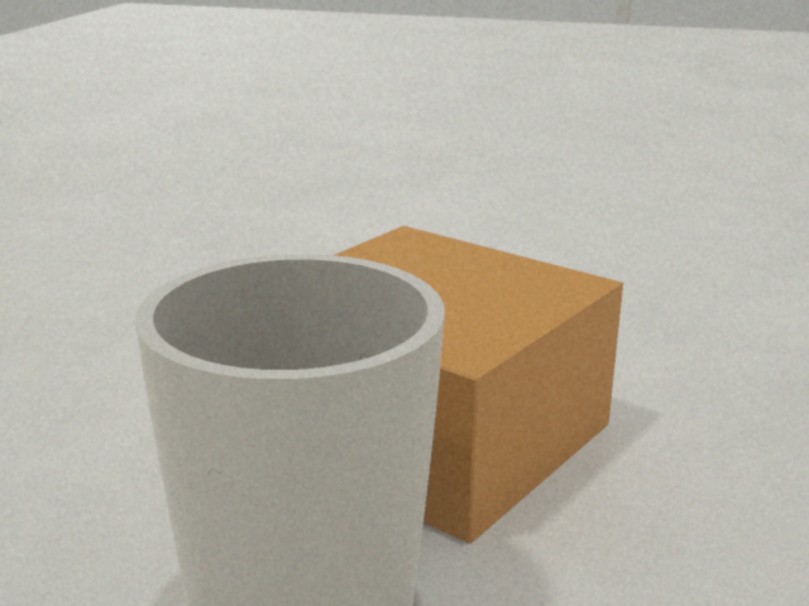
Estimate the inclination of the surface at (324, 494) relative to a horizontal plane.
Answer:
about 86 deg
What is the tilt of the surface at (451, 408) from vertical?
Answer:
about 0 deg
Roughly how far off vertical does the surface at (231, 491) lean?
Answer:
about 4 deg
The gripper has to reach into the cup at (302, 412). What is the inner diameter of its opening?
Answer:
about 4.9 cm
